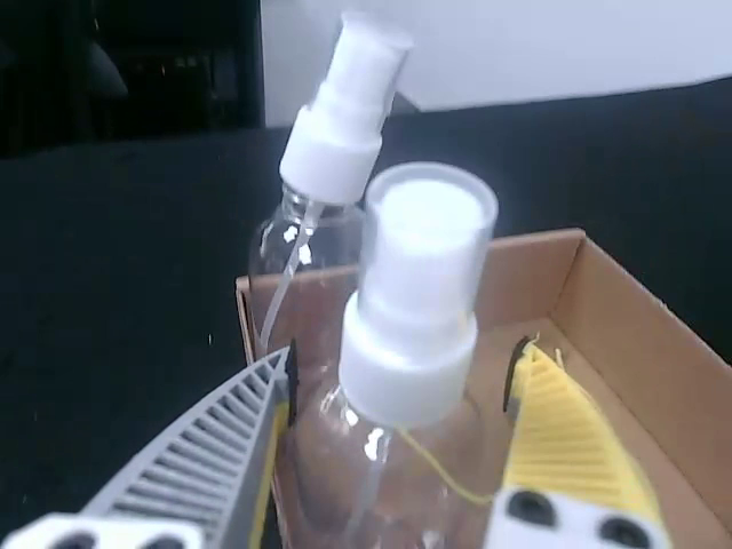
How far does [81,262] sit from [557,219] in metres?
0.293

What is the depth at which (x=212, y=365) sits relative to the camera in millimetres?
234

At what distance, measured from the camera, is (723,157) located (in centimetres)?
43.8

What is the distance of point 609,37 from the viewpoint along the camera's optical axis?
2.553 feet

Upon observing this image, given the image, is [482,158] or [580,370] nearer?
[580,370]

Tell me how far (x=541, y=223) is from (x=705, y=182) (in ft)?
0.526

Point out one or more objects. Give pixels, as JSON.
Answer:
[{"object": "box floor", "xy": [613, 416]}]

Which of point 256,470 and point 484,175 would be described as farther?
point 484,175

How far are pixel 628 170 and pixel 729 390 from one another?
0.902 ft

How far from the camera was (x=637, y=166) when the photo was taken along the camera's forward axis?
0.415 meters

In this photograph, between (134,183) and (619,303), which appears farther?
(134,183)

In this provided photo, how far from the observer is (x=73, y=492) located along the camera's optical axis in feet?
0.615

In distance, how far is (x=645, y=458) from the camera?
206 mm

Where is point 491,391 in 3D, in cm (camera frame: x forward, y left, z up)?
(23.3, -6.2, -5.5)

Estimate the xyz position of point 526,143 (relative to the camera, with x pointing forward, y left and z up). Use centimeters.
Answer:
(43.2, -14.4, 10.3)

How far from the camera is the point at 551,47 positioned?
87.8 cm

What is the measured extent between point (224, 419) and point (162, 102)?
1.552m

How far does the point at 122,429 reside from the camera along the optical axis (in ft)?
0.681
